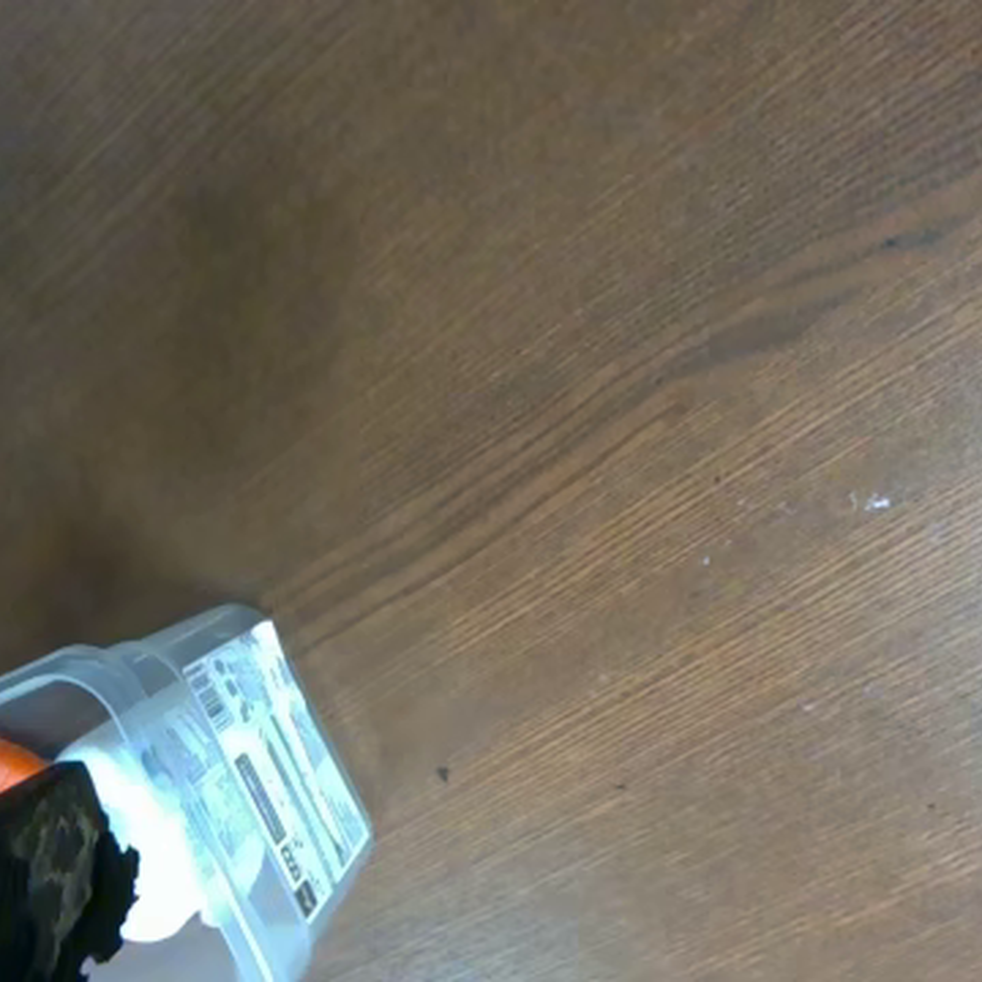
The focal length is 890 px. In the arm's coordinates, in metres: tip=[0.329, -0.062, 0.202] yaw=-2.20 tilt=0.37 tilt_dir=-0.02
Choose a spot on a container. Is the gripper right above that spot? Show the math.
Container: pixel (192, 691)
Where the gripper would land: (664, 512)
Error right in the picture ≈ -0.140 m
Error up in the picture ≈ -0.052 m
Picture right, in the arm's axes = (cos(yaw), sin(yaw)) = (cos(-2.20), sin(-2.20)) = (-0.589, -0.808)
Picture up, in the arm's axes = (-sin(yaw), cos(yaw)) = (0.808, -0.589)
Move = error right × picture right + error up × picture up = -0.140 × (-0.589, -0.808) + (-0.052) × (0.808, -0.589) = (0.040, 0.144) m
Target = tip + move = (0.329, -0.062) + (0.040, 0.144) = (0.369, 0.082) m
Distance to move = √(0.040² + 0.144²) = 0.149 m
Lined up (within 0.02 m)? 0.149 ≥ 0.02, so no
